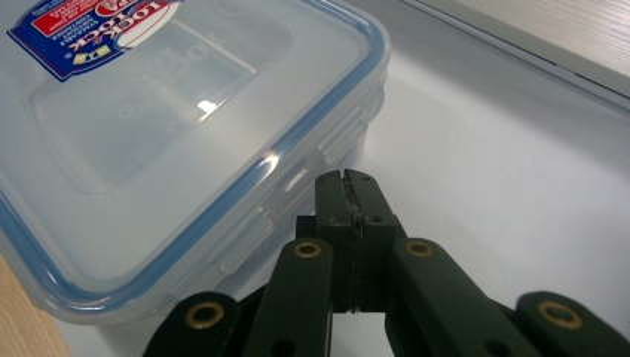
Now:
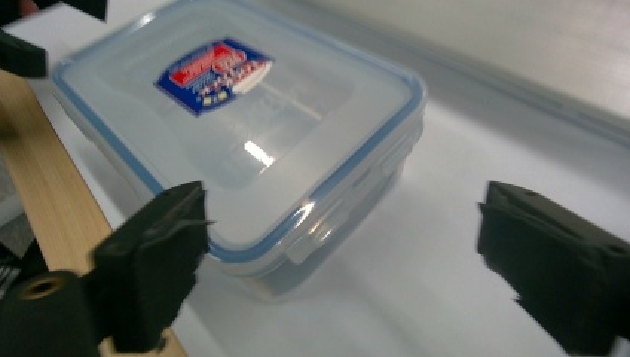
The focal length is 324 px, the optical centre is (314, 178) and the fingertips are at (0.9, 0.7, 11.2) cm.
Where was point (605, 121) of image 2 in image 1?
[604, 83]
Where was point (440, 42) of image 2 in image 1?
out of view
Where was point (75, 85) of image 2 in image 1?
out of view
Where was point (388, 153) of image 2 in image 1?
[333, 134]
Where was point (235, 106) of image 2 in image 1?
[121, 64]
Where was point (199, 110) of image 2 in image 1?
[67, 72]
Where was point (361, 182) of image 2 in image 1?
[293, 177]
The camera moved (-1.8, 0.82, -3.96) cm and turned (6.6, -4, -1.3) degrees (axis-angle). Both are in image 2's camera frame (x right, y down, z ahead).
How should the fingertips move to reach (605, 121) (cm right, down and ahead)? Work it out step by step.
Match in image 1: (604, 83)
Lens distortion: small
With the camera's turn undone = (604, 83) rotated by (-6.6, 4, 1.3) degrees = (641, 124)
Disparity in x = 641 - 605 = 36 px
Pixels from centre = 641 - 314 = 327 px
Depth = (focal length · move right - pixels from centre · move ahead) / disparity = (324 · (-1.8) - 327 · (-3.96)) / 36 = (-583.2 - (-1294.92)) / 36 = 711.72 / 36 = 19.8 cm
Right of the camera ≈ 18.0 cm
Down from the camera ≈ -3.5 cm
From the fingertips = (right, down, depth) - fingertips = (18.0, -3.5, 19.8) - (0.9, 0.7, 11.2) = (17.1, -4.2, 8.6) cm
Between the fingers? no
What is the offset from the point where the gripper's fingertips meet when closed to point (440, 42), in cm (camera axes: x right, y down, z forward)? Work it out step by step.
Match in image 1: out of view, so can't triangulate
Depth ≈ 25.1 cm
Right of the camera ≈ 9.9 cm
Down from the camera ≈ -10.6 cm
From the fingertips = (right, down, depth) - fingertips = (9.9, -10.6, 25.1) - (0.9, 0.7, 11.2) = (9.0, -11.3, 13.9) cm
Between the fingers? no
